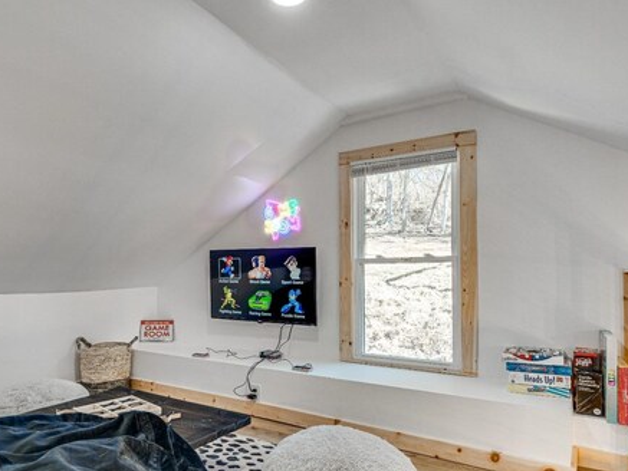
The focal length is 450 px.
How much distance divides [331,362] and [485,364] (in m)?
1.15

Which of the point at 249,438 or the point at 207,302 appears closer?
the point at 249,438

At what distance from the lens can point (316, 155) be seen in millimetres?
3946

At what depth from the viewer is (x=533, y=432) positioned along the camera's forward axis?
2640mm

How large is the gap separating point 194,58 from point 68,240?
1.72 metres

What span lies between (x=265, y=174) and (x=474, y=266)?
1.81 metres

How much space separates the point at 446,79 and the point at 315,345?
7.35 feet

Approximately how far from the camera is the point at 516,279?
3.17 m

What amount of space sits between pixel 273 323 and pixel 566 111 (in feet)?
8.59

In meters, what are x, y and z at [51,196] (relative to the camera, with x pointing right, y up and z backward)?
(-1.63, 0.24, -2.70)

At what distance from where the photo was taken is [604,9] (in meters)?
1.39

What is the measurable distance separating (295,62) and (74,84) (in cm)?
123

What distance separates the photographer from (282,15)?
7.22 feet

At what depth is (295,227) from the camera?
3.95 meters

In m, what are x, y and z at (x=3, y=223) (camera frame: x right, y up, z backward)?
(-1.95, 0.08, -2.69)

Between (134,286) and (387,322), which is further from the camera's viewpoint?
(134,286)

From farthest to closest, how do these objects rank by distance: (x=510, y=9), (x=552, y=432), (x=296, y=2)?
(x=552, y=432) → (x=296, y=2) → (x=510, y=9)

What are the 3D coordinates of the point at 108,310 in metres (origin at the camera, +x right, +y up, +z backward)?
(-2.03, -0.74, -4.26)

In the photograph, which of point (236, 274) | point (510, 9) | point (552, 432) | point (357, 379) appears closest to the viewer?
point (510, 9)

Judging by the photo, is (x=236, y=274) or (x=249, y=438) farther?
(x=236, y=274)

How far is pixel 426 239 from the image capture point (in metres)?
3.53

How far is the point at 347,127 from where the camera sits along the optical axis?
12.6 feet

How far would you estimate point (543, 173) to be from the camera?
3.13 m
